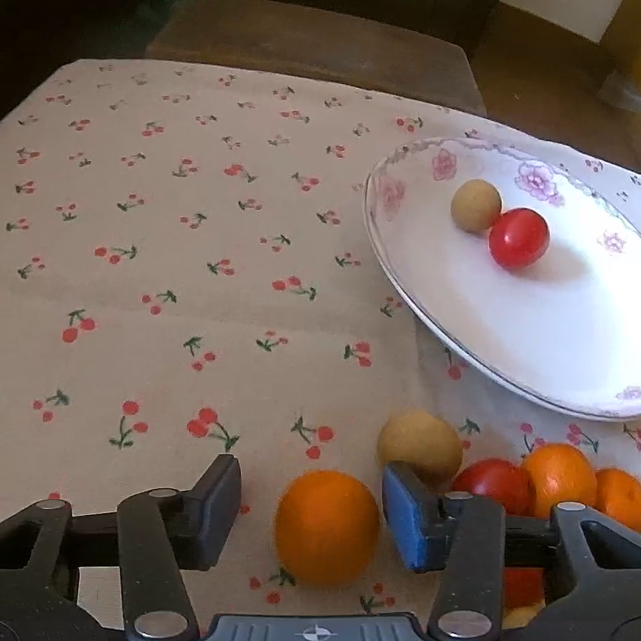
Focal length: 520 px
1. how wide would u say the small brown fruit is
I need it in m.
~0.026 m
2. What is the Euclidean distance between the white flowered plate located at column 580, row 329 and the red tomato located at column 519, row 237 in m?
~0.058 m
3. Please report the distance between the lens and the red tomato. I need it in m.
~0.238 m
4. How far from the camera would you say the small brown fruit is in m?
~0.252 m
